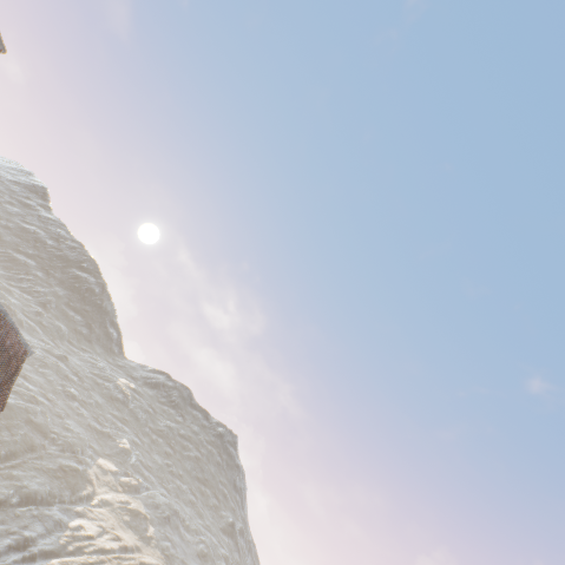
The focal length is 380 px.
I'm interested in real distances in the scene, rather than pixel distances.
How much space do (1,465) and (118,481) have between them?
2199 centimetres

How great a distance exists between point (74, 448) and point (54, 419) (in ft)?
18.5

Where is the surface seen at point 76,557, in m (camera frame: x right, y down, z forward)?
(-20.44, 27.32, 34.84)

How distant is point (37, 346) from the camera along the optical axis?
238 ft

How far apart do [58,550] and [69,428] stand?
2446 centimetres

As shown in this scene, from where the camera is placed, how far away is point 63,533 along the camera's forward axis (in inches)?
1420

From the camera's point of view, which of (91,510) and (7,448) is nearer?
(7,448)

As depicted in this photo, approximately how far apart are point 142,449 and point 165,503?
17103 mm

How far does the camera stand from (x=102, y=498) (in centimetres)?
4790

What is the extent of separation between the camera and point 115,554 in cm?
3917

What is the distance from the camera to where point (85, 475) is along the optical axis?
48100 mm

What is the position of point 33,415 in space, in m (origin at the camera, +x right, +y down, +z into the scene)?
(-33.21, 18.10, 49.07)

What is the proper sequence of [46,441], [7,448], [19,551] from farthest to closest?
[46,441] → [7,448] → [19,551]

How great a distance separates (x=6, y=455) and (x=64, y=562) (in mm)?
13781

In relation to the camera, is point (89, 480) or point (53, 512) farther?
point (89, 480)

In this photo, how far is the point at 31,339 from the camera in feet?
242

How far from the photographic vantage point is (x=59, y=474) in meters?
43.9

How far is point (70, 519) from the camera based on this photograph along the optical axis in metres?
38.8

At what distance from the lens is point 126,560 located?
39.6 metres

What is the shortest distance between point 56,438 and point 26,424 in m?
5.16

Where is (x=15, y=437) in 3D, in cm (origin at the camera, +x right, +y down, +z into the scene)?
(-3119, 1834, 4280)

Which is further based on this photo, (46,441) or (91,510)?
(46,441)

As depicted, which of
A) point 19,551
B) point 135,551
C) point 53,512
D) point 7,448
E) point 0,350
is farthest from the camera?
point 135,551
